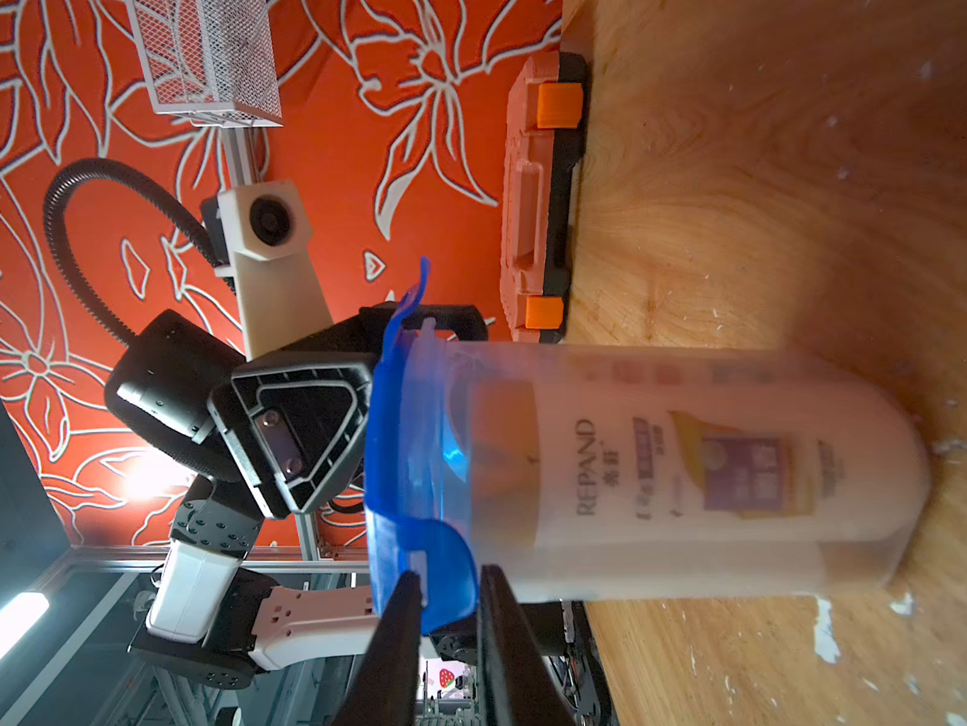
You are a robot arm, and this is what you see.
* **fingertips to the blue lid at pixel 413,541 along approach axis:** 7 mm
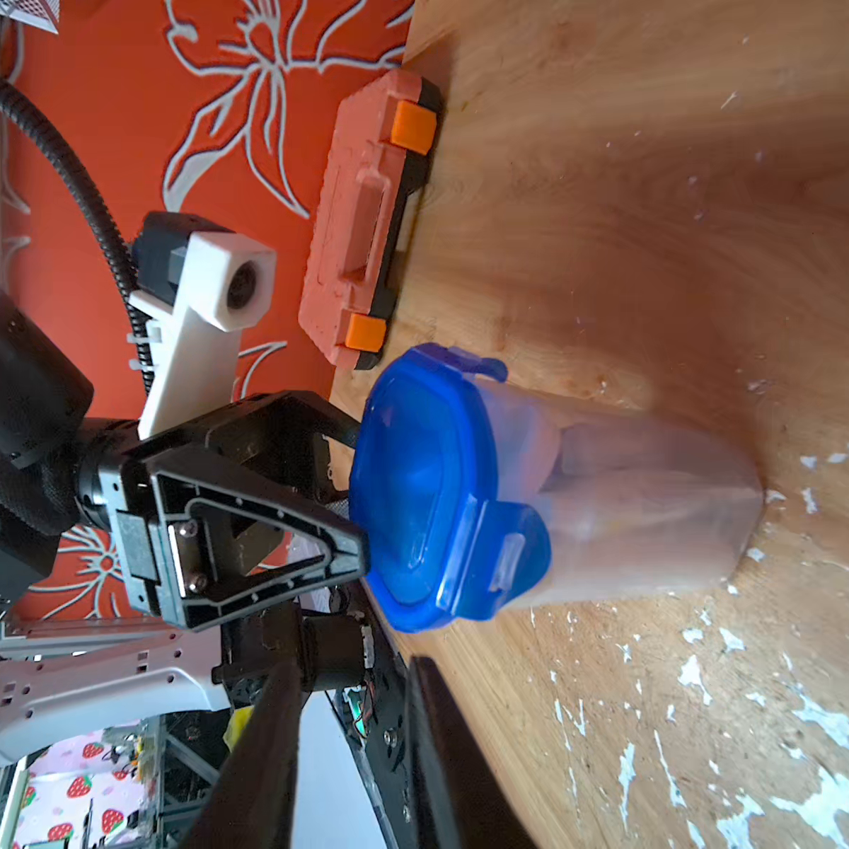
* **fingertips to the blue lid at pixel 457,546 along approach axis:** 37 mm
